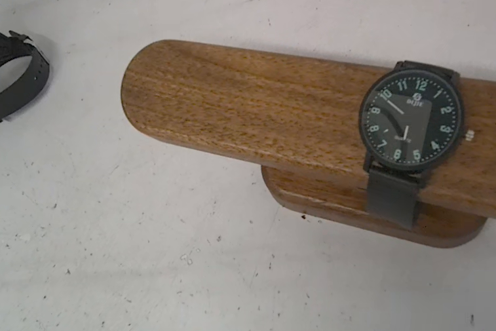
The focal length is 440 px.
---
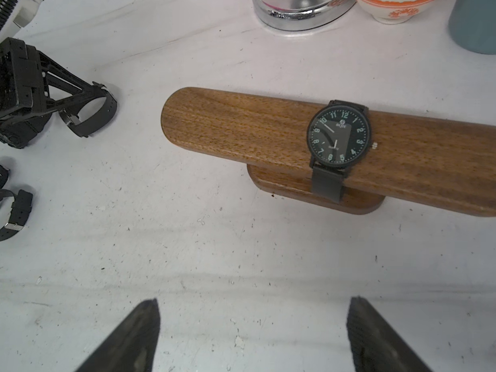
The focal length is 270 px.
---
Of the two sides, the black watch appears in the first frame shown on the right.
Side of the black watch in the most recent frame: right.
